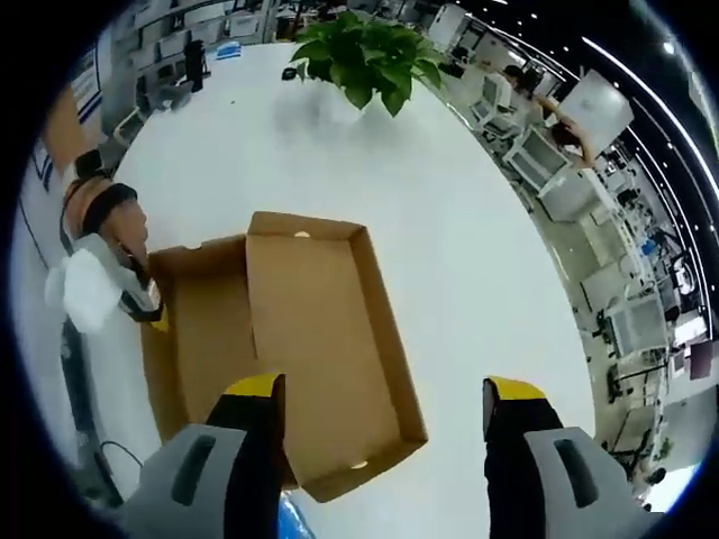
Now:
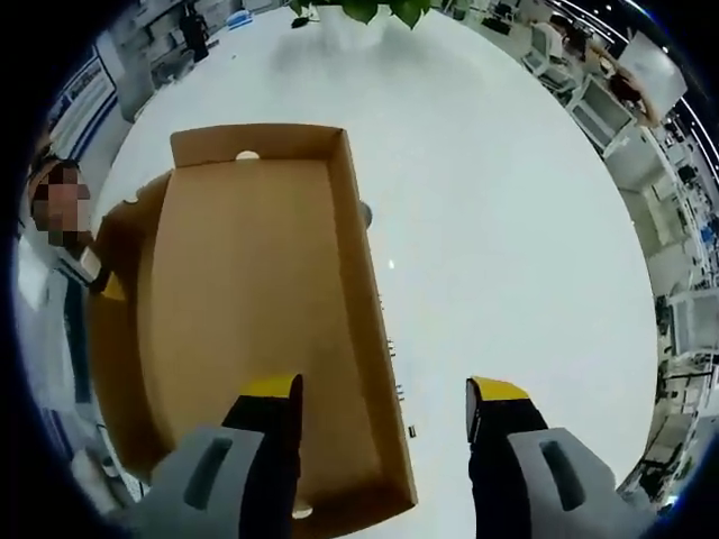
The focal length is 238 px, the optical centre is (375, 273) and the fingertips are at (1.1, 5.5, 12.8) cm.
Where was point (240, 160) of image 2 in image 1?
[297, 236]
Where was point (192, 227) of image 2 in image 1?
[275, 284]
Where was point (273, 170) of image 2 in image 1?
[317, 245]
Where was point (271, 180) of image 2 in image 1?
[316, 252]
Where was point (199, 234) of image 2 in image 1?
[281, 289]
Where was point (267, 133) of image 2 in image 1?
[319, 219]
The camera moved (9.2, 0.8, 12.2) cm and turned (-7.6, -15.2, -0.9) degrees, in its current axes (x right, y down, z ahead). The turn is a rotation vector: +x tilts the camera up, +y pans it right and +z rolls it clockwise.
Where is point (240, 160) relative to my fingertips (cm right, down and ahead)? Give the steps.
Same point in image 1: (297, 236)
Lens distortion: too large to triangulate
Estimated depth ≈ 16.4 cm
Right of the camera ≈ -11.6 cm
Down from the camera ≈ -9.9 cm
Offset = (right, down, depth) - fingertips = (-11.6, -9.9, 16.4) - (1.1, 5.5, 12.8) = (-12.7, -15.4, 3.6) cm
Would closing now pinch that exact spot? no
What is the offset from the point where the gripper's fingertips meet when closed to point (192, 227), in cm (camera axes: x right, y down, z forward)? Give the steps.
Same point in image 1: (275, 284)
Lens distortion: too large to triangulate
Estimated depth ≈ 13.7 cm
Right of the camera ≈ -13.7 cm
Down from the camera ≈ -3.5 cm
Offset = (right, down, depth) - fingertips = (-13.7, -3.5, 13.7) - (1.1, 5.5, 12.8) = (-14.8, -9.0, 0.9) cm
Would closing now pinch that exact spot? no
